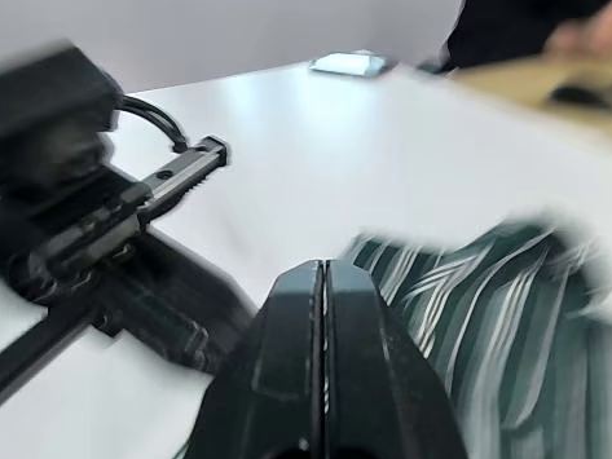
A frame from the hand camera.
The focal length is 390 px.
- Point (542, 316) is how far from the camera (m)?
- 0.246m
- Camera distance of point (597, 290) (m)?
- 0.259m
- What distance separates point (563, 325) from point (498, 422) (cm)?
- 8.7cm
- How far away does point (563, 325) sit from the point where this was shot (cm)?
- 23.9cm
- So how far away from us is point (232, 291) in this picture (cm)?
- 15.0cm
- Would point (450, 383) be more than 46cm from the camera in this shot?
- no
